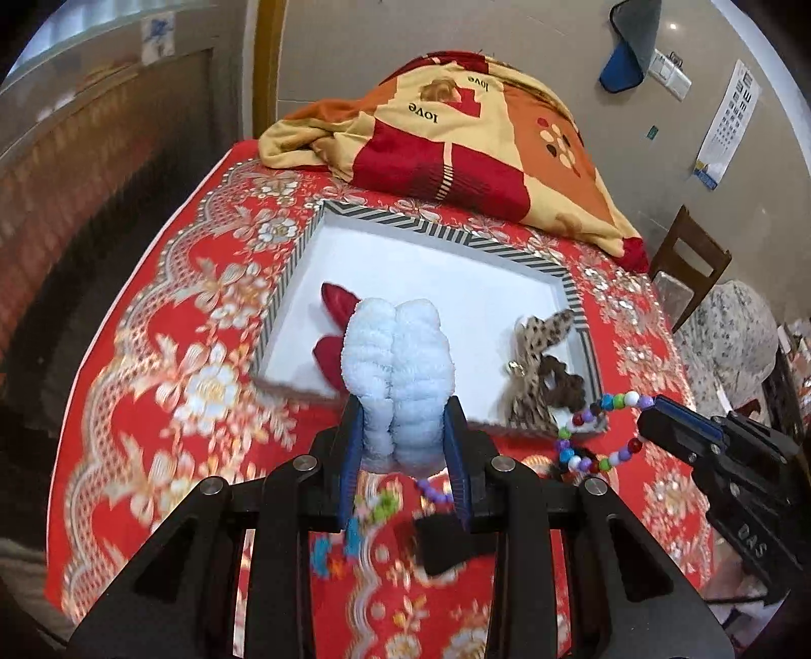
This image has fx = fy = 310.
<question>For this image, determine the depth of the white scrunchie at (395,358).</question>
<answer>Estimated at 12.1 cm.</answer>
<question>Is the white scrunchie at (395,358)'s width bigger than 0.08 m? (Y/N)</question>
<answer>N</answer>
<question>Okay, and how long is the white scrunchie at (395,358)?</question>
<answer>Around 6.6 cm, longest side.</answer>
